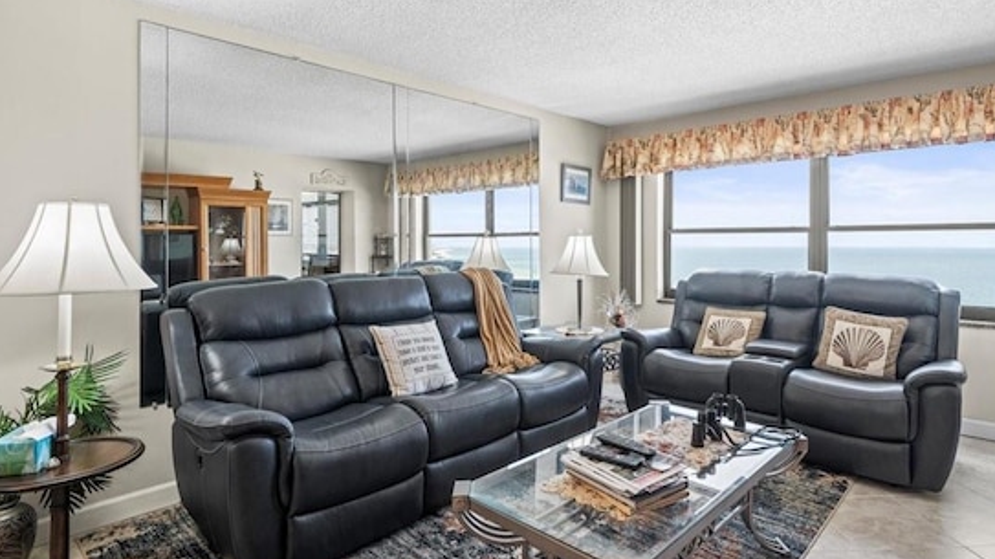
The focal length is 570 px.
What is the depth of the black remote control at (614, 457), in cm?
183.6
